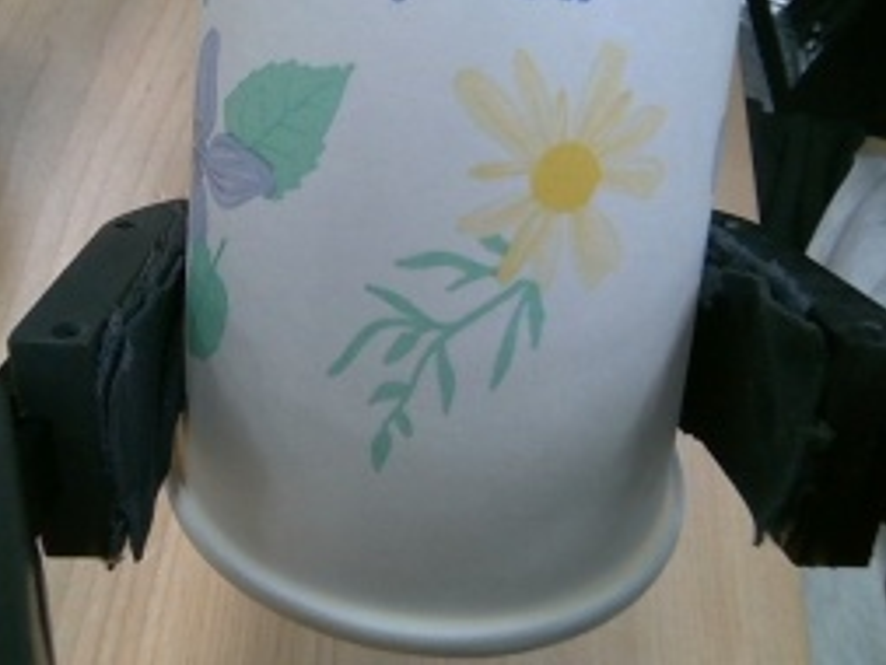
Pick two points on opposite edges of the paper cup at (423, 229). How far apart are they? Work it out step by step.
True size ≈ 5.4 cm
Edges: (195, 217), (702, 245)
Apparent size = √((702 - 195)² + (245 - 217)²) = 508 px
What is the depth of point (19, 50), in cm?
23.7
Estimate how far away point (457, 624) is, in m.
0.08
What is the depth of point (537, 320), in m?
0.07
